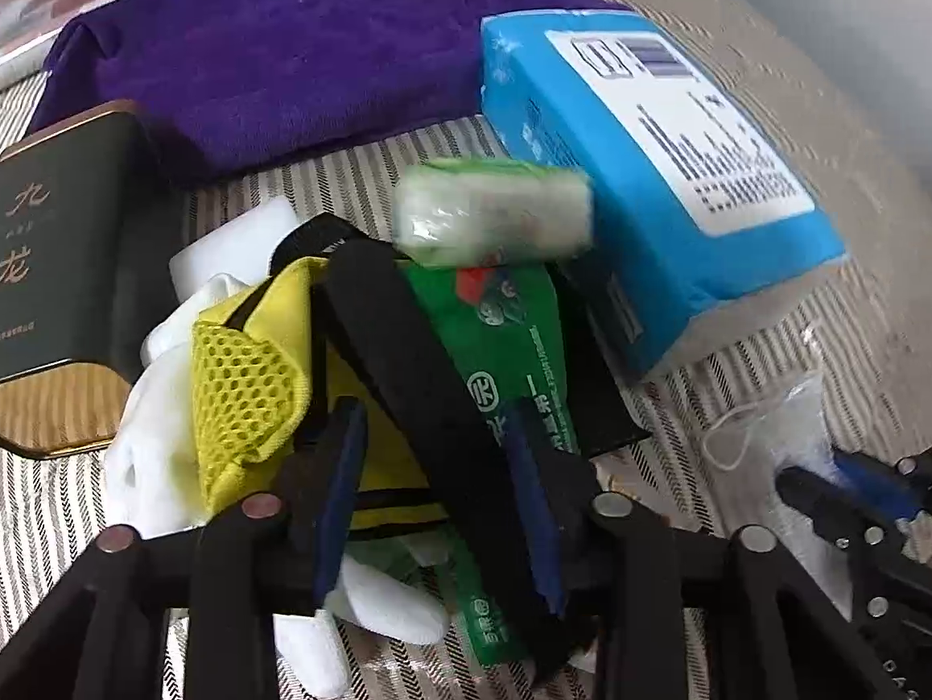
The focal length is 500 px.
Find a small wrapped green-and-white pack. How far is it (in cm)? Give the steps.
Pixel: (490, 210)
Edge pixels: (392, 214), (593, 214)
Span in the image = 593 − 392 = 201 px
Physical span ≈ 5.5 cm
Distance from the camera = focal length × physical span / span in the image = 500 × 5.5 / 201 = 13.7 cm
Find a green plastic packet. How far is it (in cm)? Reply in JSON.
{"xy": [516, 370], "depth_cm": 12.9}
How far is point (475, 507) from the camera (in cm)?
10.5
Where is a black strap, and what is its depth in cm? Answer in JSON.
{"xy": [396, 340], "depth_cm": 12.1}
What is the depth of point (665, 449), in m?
0.155
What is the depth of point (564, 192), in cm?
13.0
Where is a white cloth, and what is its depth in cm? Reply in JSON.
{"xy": [154, 452], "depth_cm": 9.8}
